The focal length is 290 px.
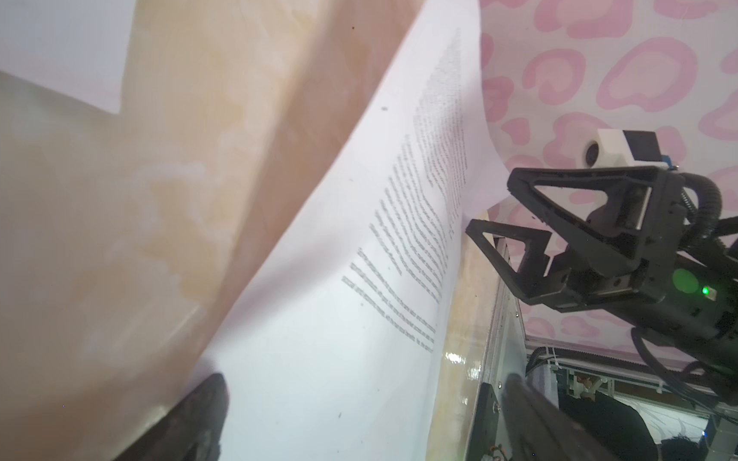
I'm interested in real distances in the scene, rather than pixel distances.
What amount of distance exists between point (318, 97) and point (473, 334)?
0.296 m

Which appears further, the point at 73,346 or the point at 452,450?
the point at 452,450

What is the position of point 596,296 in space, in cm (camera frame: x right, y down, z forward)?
(15.8, 4.3, 20.5)

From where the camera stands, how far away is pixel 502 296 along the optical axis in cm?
43.8

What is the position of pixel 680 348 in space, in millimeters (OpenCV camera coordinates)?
(210, 74, 200)

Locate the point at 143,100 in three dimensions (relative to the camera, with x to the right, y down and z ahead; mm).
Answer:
(-62, -33, 77)

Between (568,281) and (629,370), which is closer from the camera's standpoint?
(568,281)

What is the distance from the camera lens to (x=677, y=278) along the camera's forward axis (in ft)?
0.606

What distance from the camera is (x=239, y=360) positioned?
0.332ft

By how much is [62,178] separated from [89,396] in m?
0.050

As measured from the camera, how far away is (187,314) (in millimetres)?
87

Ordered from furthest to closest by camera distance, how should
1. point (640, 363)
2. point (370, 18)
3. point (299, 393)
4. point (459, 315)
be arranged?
1. point (640, 363)
2. point (459, 315)
3. point (370, 18)
4. point (299, 393)

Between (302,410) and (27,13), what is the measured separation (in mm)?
139

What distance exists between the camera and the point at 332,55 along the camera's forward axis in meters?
0.136

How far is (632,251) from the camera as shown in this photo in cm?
16.5

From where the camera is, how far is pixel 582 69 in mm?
304

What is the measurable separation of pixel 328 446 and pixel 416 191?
0.448 feet

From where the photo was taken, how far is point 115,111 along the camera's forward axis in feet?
0.237

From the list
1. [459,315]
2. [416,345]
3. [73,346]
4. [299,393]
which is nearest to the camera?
[73,346]

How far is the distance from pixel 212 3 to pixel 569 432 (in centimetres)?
15.1

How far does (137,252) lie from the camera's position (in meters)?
0.077

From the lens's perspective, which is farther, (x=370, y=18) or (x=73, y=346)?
(x=370, y=18)

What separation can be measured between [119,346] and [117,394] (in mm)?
12
